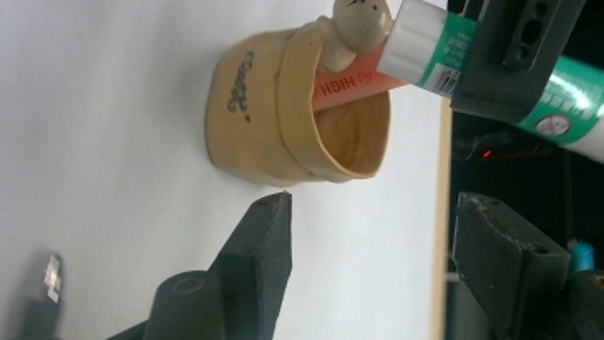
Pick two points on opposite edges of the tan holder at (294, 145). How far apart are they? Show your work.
Physical size ≈ 6.9 cm
Edges: (297, 30), (297, 181)
Size in pixels = 181 − 30 = 151 px
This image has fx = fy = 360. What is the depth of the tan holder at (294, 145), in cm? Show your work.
Distance = focal length × physical size / size in pixels = 360 × 6.9 / 151 = 16.5 cm
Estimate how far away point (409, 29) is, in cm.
10.9
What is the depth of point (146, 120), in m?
0.17
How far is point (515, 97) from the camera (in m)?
0.10
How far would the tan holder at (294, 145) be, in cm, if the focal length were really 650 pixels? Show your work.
Distance = focal length × physical size / size in pixels = 650 × 6.9 / 151 = 29.7 cm
